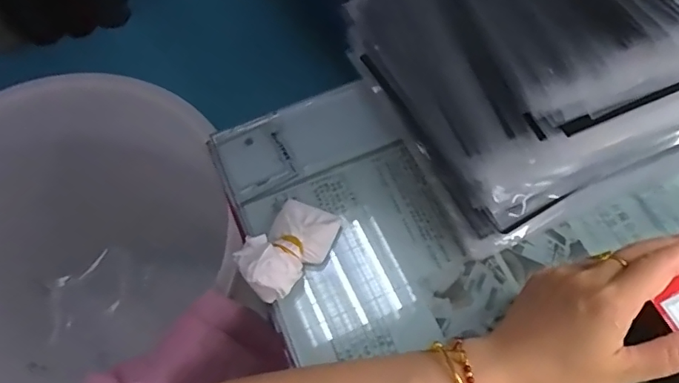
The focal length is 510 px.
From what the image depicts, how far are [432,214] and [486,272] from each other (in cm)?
6.2

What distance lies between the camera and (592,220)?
0.406 metres

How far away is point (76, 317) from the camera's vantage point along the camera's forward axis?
95.6 cm

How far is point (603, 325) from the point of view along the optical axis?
285 mm

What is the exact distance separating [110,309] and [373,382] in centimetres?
80.7

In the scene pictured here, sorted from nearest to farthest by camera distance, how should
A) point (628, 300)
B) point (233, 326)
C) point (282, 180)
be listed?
point (628, 300) < point (282, 180) < point (233, 326)

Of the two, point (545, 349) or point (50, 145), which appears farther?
point (50, 145)

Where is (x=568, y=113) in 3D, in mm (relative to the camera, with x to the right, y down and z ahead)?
(106, -36, 238)

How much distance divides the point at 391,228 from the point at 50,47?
143.3 cm

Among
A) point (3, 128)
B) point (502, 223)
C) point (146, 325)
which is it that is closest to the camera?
point (502, 223)

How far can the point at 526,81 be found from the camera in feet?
0.832

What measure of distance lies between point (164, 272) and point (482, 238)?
31.94 inches

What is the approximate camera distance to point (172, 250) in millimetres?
1030

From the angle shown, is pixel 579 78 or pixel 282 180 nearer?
pixel 579 78

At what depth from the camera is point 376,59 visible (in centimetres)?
44.3

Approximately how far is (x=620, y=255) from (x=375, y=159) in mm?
201

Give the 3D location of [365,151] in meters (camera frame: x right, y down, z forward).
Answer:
(0.022, -0.035, 0.447)

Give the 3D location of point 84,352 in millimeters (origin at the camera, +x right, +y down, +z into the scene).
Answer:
(-476, 301, 954)

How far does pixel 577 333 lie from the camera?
28.9 cm

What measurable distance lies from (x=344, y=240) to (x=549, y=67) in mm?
211

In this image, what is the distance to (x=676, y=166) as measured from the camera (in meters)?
0.412

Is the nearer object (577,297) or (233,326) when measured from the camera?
(577,297)

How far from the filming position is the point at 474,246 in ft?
1.272
